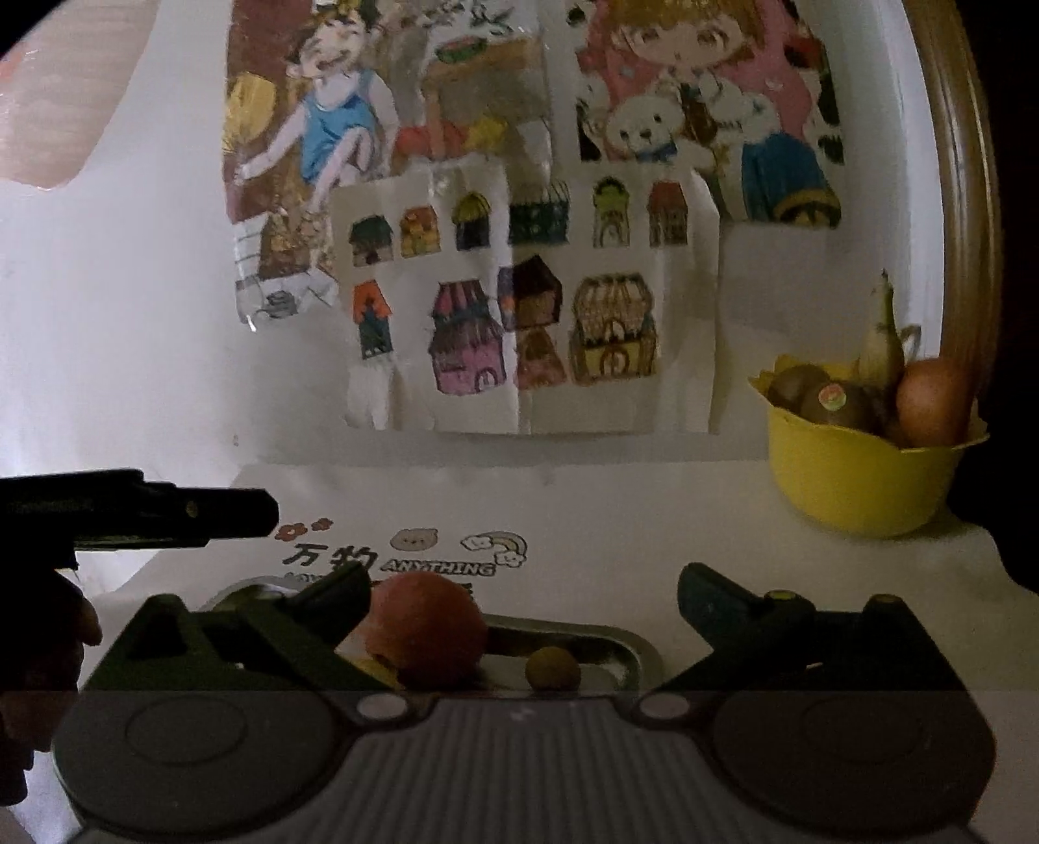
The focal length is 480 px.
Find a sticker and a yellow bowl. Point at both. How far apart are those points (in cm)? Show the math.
Sticker: at (615, 329), depth ≈ 42.7 cm
Yellow bowl: at (863, 485), depth ≈ 26.6 cm
Gap in the image plane ≈ 20.0 cm
Depth gap = 42.7 - 26.6 = 16.1 cm
Total distance = √(gap in the image plane² + depth gap²) = √(20.0² + 16.1²) = 25.7 cm
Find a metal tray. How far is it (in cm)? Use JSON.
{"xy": [618, 660], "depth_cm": 23.4}
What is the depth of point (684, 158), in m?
0.359
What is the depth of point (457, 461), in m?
0.494
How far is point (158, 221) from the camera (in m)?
0.445
